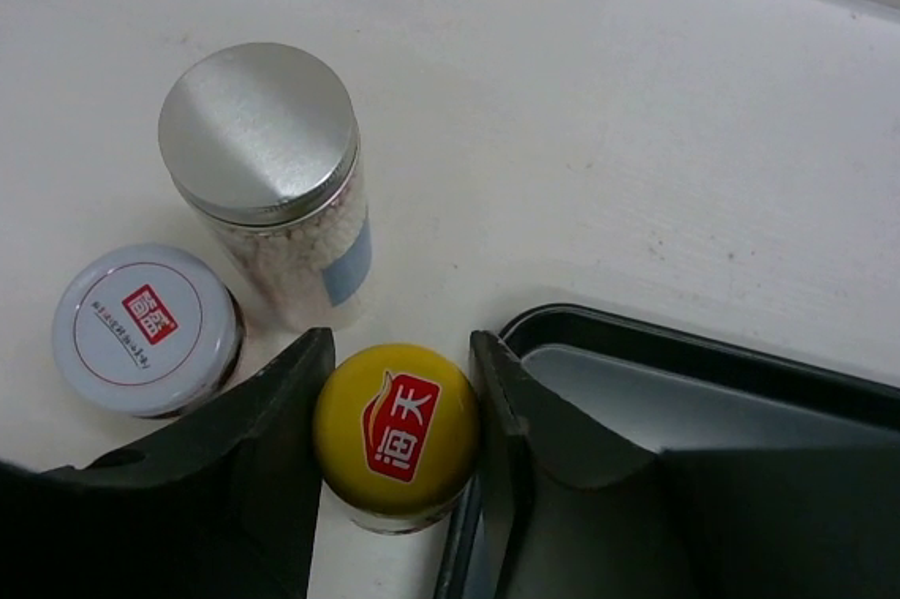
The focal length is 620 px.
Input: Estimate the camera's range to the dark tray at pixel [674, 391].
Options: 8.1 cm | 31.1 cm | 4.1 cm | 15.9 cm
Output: 31.1 cm
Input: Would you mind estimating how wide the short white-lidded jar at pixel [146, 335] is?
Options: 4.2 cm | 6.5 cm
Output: 6.5 cm
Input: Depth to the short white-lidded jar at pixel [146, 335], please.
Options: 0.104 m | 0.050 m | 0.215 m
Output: 0.215 m
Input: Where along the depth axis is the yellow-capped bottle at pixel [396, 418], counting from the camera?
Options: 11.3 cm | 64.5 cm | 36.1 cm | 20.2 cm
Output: 11.3 cm
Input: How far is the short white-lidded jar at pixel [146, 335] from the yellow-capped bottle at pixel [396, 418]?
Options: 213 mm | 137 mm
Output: 137 mm
